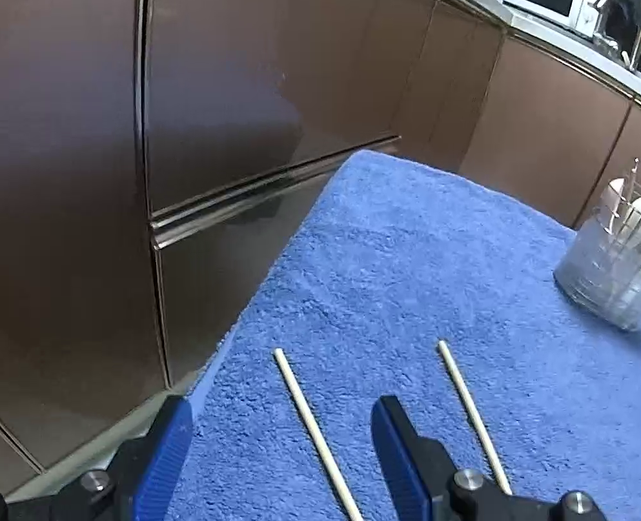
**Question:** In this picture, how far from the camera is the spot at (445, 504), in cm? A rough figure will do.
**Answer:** 7 centimetres

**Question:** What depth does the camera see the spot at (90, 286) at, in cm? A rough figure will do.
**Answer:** 38 centimetres

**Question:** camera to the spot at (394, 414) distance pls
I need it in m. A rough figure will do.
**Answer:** 0.10 metres

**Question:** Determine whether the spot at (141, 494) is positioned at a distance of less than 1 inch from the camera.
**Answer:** no

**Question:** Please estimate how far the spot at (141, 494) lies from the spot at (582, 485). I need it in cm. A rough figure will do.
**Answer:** 29 centimetres

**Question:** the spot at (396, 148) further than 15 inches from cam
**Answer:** yes

